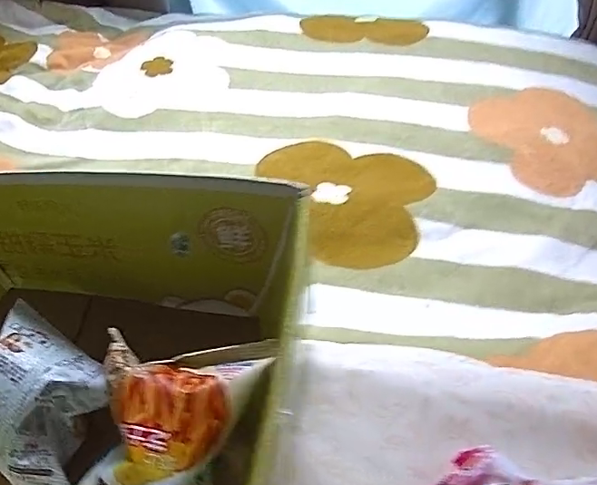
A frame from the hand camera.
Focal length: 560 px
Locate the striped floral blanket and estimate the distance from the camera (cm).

(502, 222), 73.9 cm

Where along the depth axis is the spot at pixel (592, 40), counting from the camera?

113.2 cm

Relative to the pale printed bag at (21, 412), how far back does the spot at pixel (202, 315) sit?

11.8 cm

